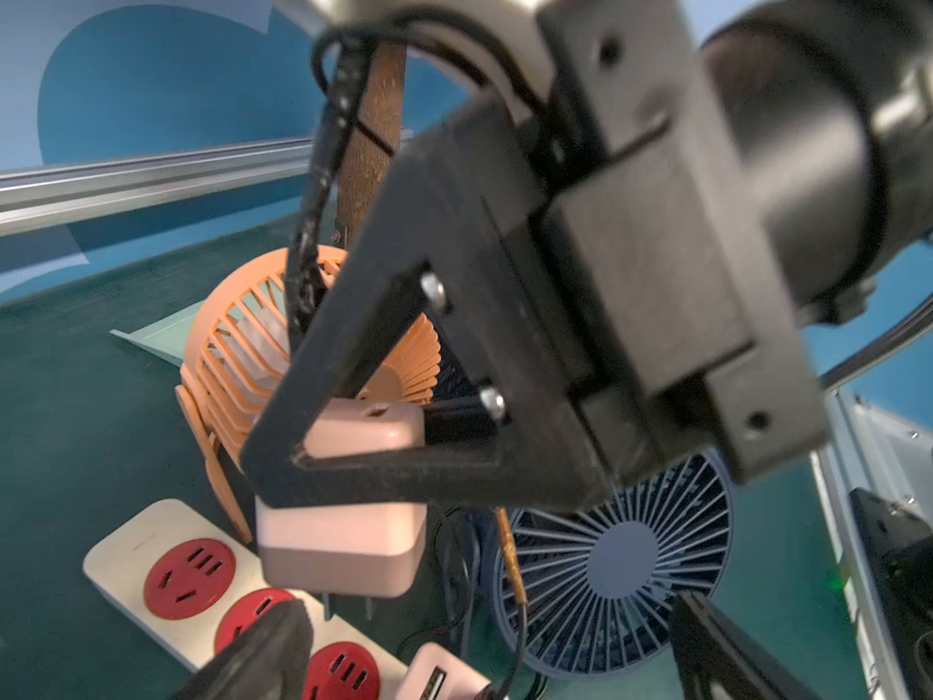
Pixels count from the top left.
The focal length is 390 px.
Imagine a barrier running down the left edge of the frame. Which would be nearer to it sideways, the blue fan @ column 609, row 562 or the white power strip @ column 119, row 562? Return JSON.
Answer:
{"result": "the white power strip"}
With a dark bar growing down from the image's top, would the orange desk fan @ column 235, row 356 stay uncovered longer than the white power strip? Return JSON.
Answer:
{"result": "no"}
If this photo were mirrored horizontally, on which side of the gripper would the white power strip appear, left or right? Return JSON.
Answer:
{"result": "right"}
Which side of the blue fan @ column 609, row 562, left or right, should a spoon go if it must sit between the blue fan @ column 609, row 562 and the orange desk fan @ column 235, row 356 in the picture? Return JSON.
Answer:
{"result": "left"}
